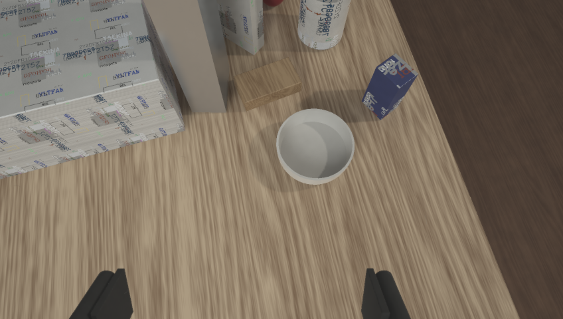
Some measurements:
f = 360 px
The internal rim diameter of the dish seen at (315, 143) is 0.072 metres.
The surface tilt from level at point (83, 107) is 90 degrees.
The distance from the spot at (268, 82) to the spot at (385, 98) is 0.121 metres.
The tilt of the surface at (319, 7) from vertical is 0 degrees.
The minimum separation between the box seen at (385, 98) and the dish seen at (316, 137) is 0.044 metres.
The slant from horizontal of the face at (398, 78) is 0 degrees.
